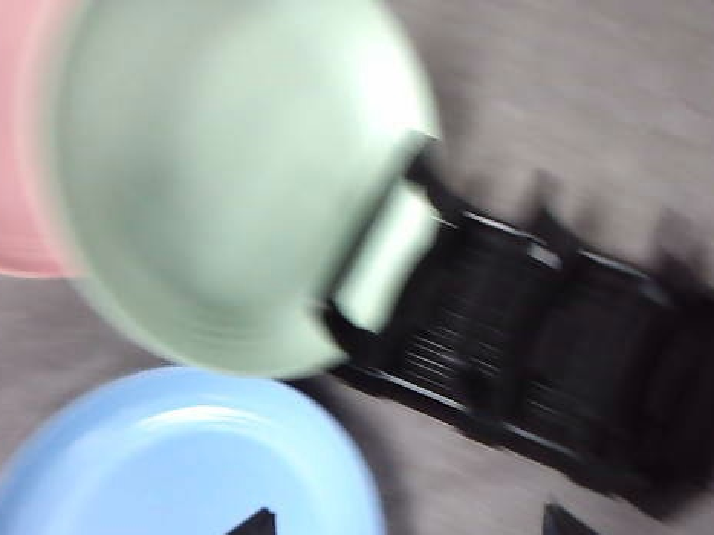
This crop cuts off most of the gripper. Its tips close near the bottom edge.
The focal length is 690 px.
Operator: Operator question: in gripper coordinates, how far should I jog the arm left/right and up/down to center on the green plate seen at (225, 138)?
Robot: left 8.4 centimeters; up 5.4 centimeters
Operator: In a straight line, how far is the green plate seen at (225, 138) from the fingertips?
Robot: about 25.7 centimeters
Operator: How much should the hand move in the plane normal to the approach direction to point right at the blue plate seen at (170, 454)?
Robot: left 12.3 centimeters; down 10.3 centimeters
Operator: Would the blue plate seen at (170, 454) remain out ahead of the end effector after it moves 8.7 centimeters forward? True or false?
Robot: true
